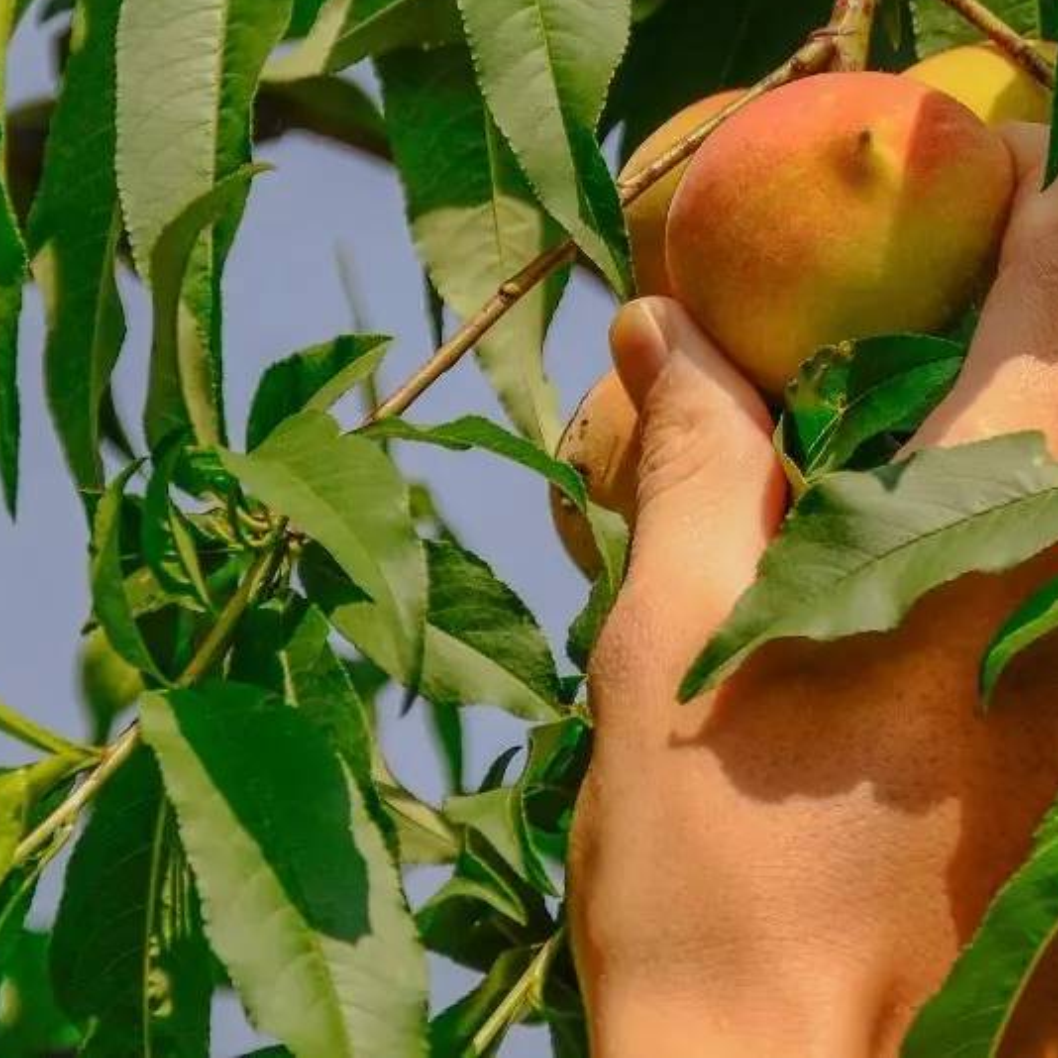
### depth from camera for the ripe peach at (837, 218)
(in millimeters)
roughly 801 mm

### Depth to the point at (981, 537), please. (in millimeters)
roughly 726 mm

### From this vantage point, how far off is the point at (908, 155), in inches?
roughly 31.8 in

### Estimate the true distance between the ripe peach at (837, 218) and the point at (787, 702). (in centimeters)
roughly 9.3 cm

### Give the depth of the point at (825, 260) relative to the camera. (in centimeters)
roughly 80.7 cm

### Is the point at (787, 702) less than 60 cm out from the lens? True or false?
false

